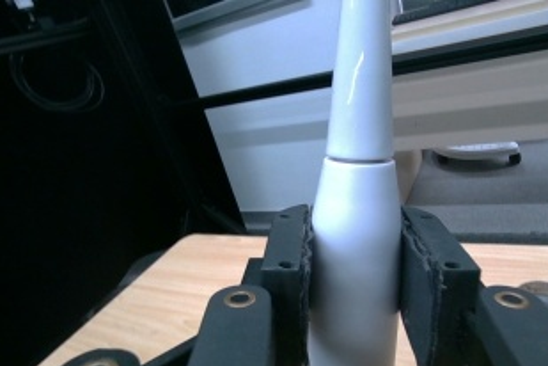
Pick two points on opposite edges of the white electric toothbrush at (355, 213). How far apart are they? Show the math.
Real size ≈ 2.1 cm
Opposite edges: (312, 211), (399, 215)
Size in the image = √((399 - 312)² + (215 - 211)²) = 87 px
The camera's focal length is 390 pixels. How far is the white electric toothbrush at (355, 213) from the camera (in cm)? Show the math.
Depth = focal length × real size / size in the image = 390 × 2.1 / 87 = 9.4 cm
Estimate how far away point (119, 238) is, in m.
1.414
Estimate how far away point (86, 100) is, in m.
1.307
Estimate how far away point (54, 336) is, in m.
1.206
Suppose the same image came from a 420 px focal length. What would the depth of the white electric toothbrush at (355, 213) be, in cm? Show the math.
Depth = focal length × real size / size in the image = 420 × 2.1 / 87 = 10.1 cm
